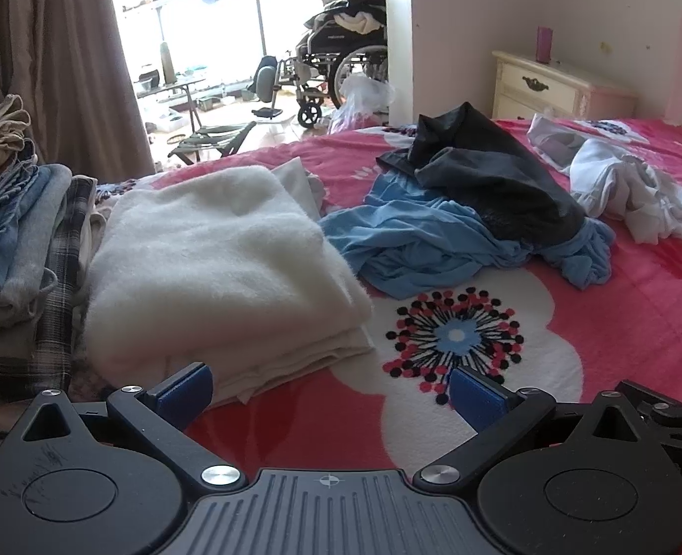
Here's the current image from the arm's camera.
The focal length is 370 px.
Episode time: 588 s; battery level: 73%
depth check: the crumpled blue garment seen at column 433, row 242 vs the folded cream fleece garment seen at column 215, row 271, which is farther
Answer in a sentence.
Seen from the camera, of the crumpled blue garment seen at column 433, row 242 and the folded cream fleece garment seen at column 215, row 271 the further one is the crumpled blue garment.
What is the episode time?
588 s
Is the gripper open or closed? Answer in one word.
Open
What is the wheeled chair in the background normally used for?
It is used to help a person who has difficulty walking move around while seated.
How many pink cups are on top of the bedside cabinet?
Just one
